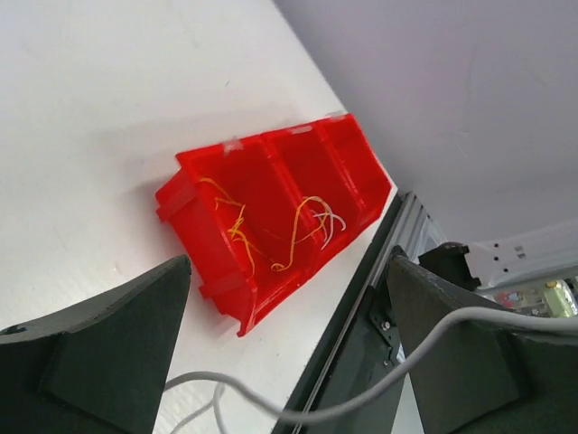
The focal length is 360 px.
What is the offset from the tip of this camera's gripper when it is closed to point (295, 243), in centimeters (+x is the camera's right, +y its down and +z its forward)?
(0.7, 0.7, 26.4)

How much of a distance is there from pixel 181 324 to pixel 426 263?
37.1cm

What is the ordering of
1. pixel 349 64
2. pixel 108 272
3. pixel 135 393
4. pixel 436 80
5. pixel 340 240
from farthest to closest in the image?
1. pixel 349 64
2. pixel 436 80
3. pixel 340 240
4. pixel 108 272
5. pixel 135 393

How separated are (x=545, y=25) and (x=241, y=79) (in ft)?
1.680

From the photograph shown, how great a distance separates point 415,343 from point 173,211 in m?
0.284

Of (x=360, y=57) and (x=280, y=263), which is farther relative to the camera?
(x=360, y=57)

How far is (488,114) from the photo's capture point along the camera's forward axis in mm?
685

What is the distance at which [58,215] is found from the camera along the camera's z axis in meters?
0.299

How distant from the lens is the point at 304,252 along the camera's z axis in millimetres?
413

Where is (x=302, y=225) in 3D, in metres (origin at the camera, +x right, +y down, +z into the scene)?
(0.013, 0.003, 0.401)

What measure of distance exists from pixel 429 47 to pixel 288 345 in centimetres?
60.6

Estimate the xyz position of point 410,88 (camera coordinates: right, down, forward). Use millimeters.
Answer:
(245, -275, 723)

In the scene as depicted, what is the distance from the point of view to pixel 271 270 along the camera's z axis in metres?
0.428

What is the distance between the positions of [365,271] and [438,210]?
0.346m

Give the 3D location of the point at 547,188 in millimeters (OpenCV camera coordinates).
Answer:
(515, -68, 703)

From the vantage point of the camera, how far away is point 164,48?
1.497 feet

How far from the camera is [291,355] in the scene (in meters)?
0.418

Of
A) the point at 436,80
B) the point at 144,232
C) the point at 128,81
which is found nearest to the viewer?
the point at 144,232

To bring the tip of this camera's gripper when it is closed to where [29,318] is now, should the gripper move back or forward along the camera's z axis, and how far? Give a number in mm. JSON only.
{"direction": "forward", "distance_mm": 111}

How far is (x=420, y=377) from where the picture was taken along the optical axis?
110mm

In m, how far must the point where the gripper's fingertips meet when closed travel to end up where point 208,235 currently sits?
0.196

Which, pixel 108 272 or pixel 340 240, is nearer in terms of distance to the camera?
pixel 108 272

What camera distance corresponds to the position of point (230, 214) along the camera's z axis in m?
0.420

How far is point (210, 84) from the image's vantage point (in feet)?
1.613

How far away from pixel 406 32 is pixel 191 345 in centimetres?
67.0

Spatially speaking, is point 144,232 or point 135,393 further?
point 144,232

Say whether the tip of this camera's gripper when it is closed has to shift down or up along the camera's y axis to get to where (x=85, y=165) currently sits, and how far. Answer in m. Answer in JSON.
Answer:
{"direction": "up", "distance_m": 0.070}
